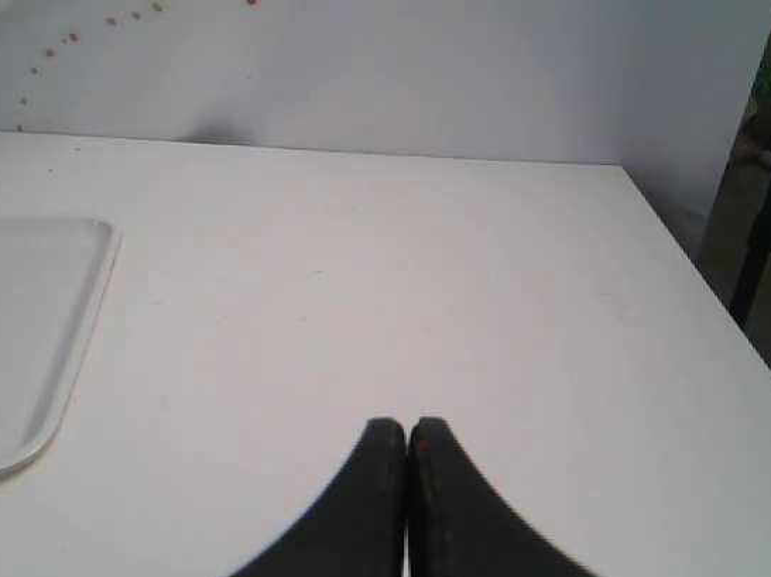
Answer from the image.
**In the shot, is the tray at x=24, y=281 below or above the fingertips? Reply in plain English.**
In the shot, the tray at x=24, y=281 is above the fingertips.

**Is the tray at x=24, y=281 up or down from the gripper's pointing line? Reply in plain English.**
Move the gripper down.

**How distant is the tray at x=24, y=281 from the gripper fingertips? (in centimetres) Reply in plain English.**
About 40.8 cm.

